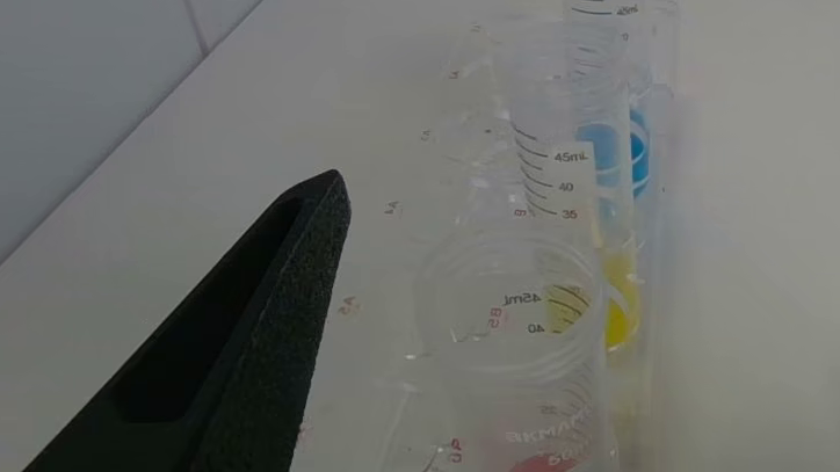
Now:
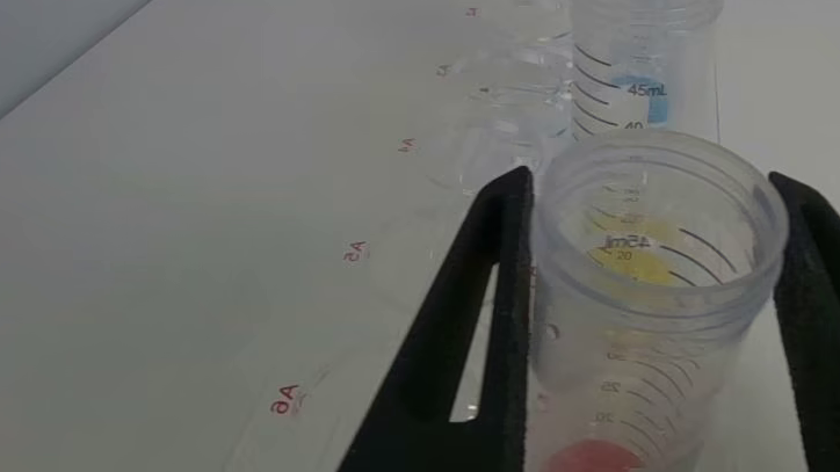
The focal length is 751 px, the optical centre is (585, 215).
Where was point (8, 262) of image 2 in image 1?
[83, 320]
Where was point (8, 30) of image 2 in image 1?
[71, 116]
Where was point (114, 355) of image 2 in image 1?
hidden
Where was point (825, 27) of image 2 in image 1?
[815, 37]
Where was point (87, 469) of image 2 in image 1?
out of view
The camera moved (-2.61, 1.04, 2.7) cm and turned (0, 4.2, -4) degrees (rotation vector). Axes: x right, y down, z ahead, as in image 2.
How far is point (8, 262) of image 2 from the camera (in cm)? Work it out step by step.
Match in image 1: (83, 320)
Lens distortion: small
With the camera's turn undone = (83, 320) rotated by (0, -4.2, 4) degrees = (-7, 287)
Shift in y = 287 - 262 = 25 px
Pixels from centre = 287 - 215 = 72 px
Depth = (focal length × move down - pixels from centre × move ahead) / shift = (751 × 1.04 - 72 × 2.7) / 25 = (781.04 - 194.4) / 25 = 586.64 / 25 = 23.5 cm
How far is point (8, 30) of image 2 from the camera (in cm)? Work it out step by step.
Match in image 1: (71, 116)
Lens distortion: small
With the camera's turn undone = (71, 116) rotated by (0, -4.2, 4) degrees = (-5, 71)
Shift in y = 71 - 30 = 41 px
Pixels from centre = 71 - 215 = -144 px
Depth = (focal length × move down - pixels from centre × move ahead) / shift = (751 × 1.04 - (-144) × 2.7) / 41 = (781.04 - (-388.8)) / 41 = 1169.84 / 41 = 28.5 cm
